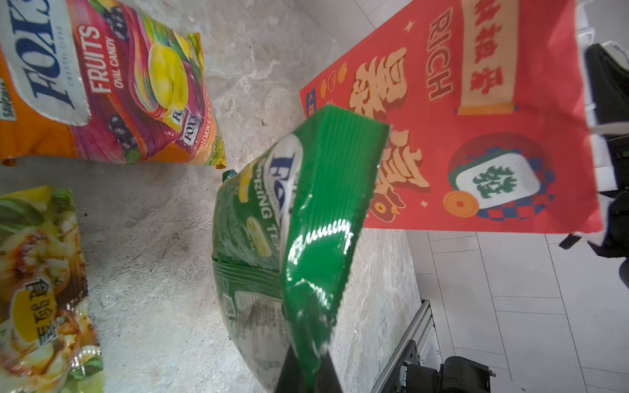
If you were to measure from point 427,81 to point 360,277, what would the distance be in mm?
333

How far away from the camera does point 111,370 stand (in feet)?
0.507

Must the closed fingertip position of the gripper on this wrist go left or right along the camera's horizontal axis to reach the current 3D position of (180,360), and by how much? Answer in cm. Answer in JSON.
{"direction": "left", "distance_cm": 10.3}

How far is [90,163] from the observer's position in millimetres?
167

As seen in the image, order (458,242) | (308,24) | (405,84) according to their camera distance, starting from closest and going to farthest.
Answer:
(405,84)
(308,24)
(458,242)

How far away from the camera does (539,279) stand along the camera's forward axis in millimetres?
550

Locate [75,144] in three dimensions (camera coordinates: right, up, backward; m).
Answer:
(-0.144, 0.038, -0.138)

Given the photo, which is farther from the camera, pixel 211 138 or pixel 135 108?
pixel 211 138

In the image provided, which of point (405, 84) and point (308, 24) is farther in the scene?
point (308, 24)

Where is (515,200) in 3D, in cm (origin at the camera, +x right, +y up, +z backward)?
(15.7, 0.6, -16.2)

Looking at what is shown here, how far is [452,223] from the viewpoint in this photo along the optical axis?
0.658ft

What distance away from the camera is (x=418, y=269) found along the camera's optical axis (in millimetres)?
722

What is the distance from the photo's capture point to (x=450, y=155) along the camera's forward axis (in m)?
0.181

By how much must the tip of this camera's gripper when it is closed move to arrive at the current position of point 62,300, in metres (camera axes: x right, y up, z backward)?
(-0.142, 0.001, -0.035)

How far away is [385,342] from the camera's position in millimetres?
456

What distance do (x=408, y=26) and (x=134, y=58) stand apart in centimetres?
22.9

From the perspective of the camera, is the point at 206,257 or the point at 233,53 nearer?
the point at 206,257

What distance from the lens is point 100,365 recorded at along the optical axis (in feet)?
0.470

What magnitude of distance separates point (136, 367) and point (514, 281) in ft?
2.643

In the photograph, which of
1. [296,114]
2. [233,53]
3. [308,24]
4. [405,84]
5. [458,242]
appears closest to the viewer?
[405,84]

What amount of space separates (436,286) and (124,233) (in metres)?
0.799

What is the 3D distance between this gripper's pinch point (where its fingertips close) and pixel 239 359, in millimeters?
171

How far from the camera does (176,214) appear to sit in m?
0.205

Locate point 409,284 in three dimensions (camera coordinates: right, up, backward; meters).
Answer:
(0.301, -0.202, -0.624)

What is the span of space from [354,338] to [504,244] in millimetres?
506

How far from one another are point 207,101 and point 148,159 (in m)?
0.078

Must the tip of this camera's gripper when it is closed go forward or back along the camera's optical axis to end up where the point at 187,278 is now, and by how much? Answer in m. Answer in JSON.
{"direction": "forward", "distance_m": 0.107}
